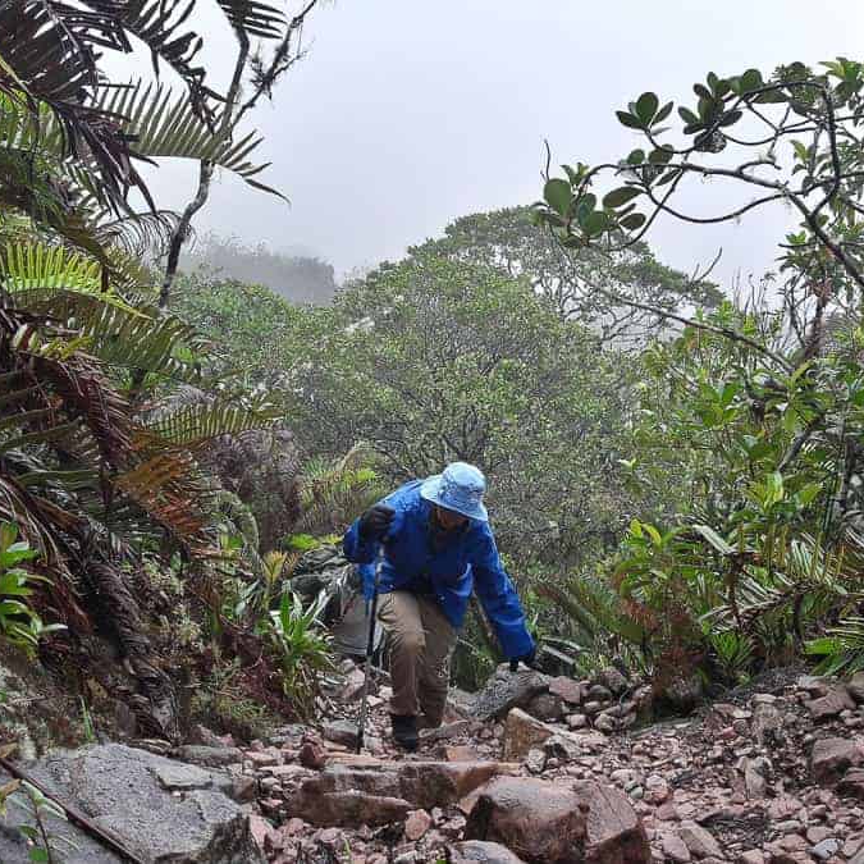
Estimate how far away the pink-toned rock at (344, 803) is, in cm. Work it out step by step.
Endpoints: (293, 795), (403, 820)
Real span ~ 32.1 cm
Span in the image = sqrt((403 - 293)**2 + (820 - 795)**2) = 113 px
Focal length ~ 1040 px
Distance = focal length * real span / span in the image = 1040 * 32.1 / 113 = 295.4 cm
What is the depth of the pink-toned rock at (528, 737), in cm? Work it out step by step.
Endpoints: (502, 734), (555, 733)
Real span ~ 24.3 cm
Span in the image = sqrt((555 - 502)**2 + (734 - 733)**2) = 53 px
Distance = focal length * real span / span in the image = 1040 * 24.3 / 53 = 476.8 cm
